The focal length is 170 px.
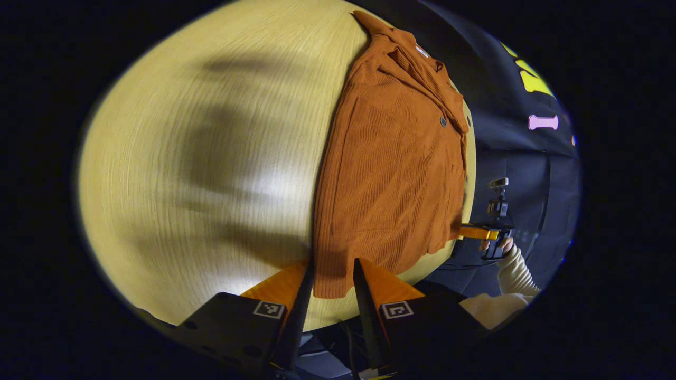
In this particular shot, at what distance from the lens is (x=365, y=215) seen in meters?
0.125

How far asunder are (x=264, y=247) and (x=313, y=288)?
56 mm

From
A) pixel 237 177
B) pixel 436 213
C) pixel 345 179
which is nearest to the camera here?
pixel 237 177

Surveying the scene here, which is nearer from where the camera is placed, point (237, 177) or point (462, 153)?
point (237, 177)

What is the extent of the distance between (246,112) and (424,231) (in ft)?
0.761

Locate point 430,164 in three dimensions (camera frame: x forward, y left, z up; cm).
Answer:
(17.5, -11.1, 3.7)

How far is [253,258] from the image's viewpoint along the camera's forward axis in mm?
89

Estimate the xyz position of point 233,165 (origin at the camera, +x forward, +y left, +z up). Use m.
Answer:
(0.076, 0.054, 0.016)

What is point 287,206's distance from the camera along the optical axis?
0.097 metres

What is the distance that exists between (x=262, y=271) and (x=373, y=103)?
0.160 metres

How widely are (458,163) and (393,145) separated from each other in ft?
0.709

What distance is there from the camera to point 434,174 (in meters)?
0.185

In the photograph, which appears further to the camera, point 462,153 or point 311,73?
point 462,153

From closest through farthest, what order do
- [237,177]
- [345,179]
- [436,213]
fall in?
1. [237,177]
2. [345,179]
3. [436,213]

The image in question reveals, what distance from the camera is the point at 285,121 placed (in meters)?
0.086

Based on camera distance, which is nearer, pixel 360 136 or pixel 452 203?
pixel 360 136

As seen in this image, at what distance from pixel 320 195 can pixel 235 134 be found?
0.064m

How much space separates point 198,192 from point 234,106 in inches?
2.19

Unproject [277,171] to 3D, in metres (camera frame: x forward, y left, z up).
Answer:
(0.090, 0.033, 0.013)

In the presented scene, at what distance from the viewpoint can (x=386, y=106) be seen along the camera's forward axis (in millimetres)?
120

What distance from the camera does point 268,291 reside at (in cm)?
7.4

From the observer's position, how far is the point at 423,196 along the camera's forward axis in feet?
0.569

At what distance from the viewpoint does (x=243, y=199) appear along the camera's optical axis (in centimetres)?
8.2
